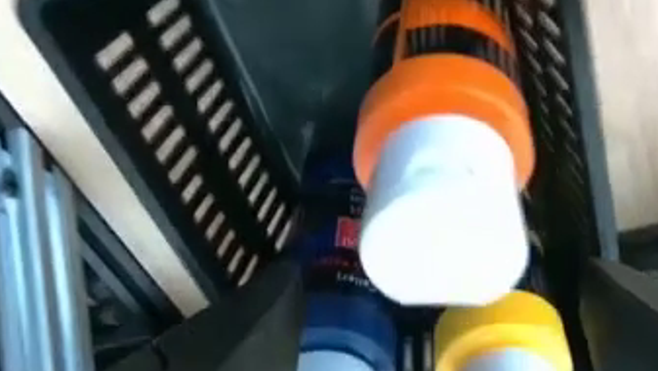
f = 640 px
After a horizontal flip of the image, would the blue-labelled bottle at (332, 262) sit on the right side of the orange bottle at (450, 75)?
Yes

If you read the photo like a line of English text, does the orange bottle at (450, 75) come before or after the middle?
After

